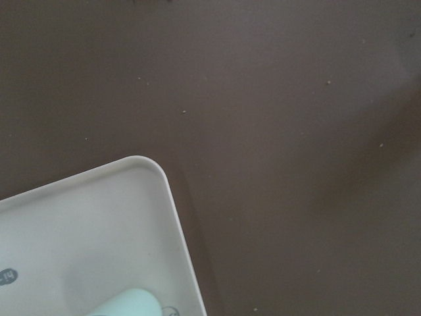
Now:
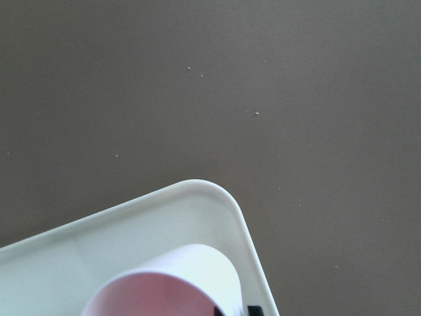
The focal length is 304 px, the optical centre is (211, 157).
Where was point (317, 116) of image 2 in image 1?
[224, 115]
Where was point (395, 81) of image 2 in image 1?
[278, 92]
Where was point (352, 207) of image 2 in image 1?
[245, 178]
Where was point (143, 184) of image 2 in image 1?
[103, 159]
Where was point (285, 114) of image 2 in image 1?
[203, 113]
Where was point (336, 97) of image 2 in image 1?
[238, 102]
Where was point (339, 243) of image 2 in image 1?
[235, 203]
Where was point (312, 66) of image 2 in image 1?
[223, 80]
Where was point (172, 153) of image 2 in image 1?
[124, 137]
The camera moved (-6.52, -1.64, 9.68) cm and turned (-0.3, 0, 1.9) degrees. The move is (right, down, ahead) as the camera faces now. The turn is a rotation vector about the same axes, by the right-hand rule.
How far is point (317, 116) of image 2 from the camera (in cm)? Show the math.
Match in image 1: (224, 115)
Lens distortion: small
With the camera's turn undone = (224, 115) rotated by (0.3, 0, -1.9) degrees = (223, 113)
Parallax in x = 223 - 317 = -94 px
Pixels from centre = 223 - 211 = 12 px
Depth = (focal length * move right - pixels from centre * move ahead) / parallax = (304 * (-6.52) - 12 * 9.68) / (-94) = (-1982.08 - 116.16) / (-94) = -2098.24 / (-94) = 22.3 cm
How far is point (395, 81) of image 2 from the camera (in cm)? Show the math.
Match in image 1: (278, 92)
Lens distortion: small
With the camera's turn undone = (278, 92) rotated by (0.3, 0, -1.9) degrees = (276, 88)
Parallax in x = 276 - 395 = -119 px
Pixels from centre = 276 - 211 = 65 px
Depth = (focal length * move right - pixels from centre * move ahead) / parallax = (304 * (-6.52) - 65 * 9.68) / (-119) = (-1982.08 - 629.2) / (-119) = -2611.28 / (-119) = 21.9 cm
